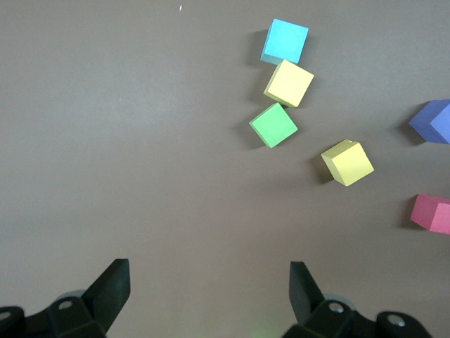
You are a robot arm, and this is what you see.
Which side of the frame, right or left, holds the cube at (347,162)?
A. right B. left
A
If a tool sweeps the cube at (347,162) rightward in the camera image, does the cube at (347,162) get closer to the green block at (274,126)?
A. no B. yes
A
